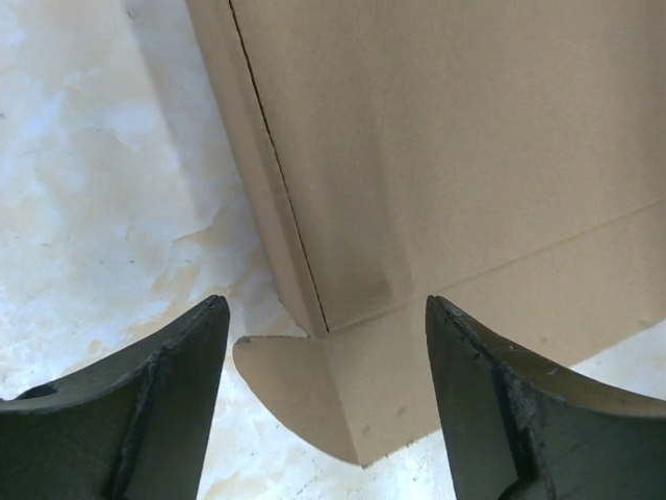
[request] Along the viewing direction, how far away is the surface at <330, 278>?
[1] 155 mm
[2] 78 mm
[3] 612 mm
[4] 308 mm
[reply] 1
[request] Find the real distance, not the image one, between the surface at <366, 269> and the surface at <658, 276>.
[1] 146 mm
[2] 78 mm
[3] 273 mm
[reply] 1
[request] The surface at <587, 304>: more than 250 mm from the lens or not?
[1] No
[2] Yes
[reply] 1
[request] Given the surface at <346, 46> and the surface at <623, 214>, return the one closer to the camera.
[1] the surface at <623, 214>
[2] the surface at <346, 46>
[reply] 2
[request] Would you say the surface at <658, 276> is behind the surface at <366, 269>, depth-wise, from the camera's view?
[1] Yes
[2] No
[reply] 1
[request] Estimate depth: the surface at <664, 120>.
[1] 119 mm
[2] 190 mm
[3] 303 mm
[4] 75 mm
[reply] 2
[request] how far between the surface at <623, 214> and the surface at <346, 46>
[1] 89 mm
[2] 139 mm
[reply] 2
